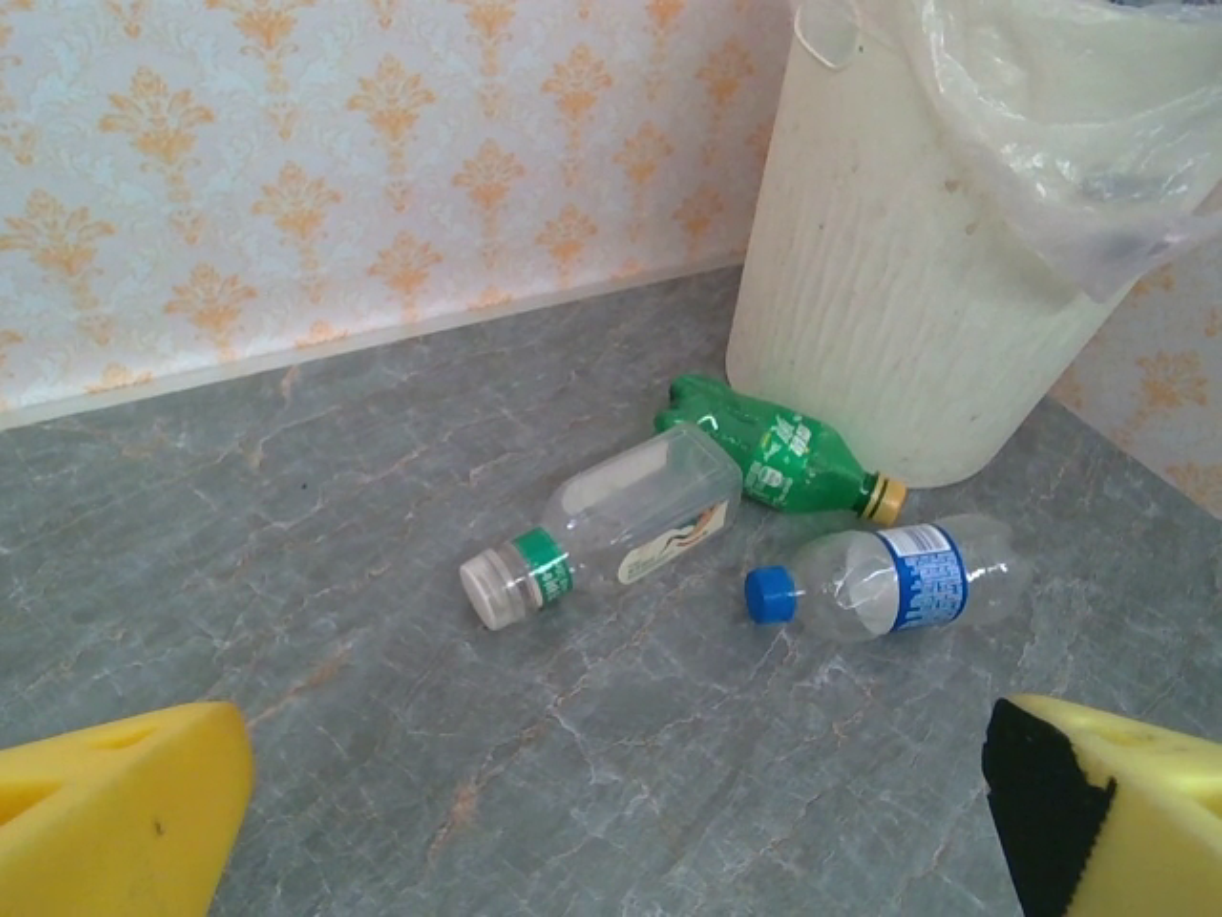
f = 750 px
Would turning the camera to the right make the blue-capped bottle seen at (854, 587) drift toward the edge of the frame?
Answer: No.
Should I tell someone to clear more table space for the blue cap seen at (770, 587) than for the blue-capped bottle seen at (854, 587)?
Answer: No.
